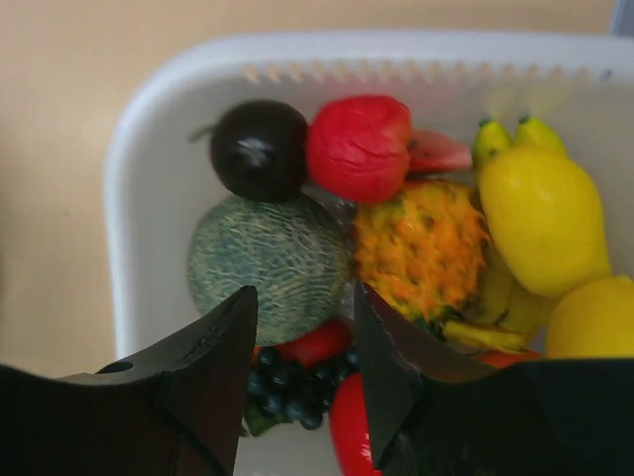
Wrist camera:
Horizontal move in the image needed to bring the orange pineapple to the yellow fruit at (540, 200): right.
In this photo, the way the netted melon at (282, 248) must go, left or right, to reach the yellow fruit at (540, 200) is right.
